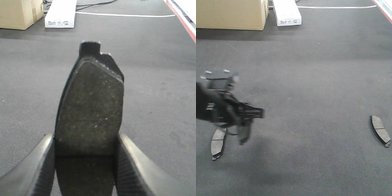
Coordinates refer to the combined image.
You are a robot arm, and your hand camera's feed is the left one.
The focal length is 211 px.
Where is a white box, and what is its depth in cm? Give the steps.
Location: (61, 14)
Opposite edges: (46, 14), (75, 14)
Apparent size = 75 - 46 = 29 px
Physical size ~ 14.2 cm
Depth = focal length * physical size / apparent size = 211 * 14.2 / 29 = 103.3 cm
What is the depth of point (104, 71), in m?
0.114
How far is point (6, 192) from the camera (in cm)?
6.9
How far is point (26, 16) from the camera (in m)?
0.983
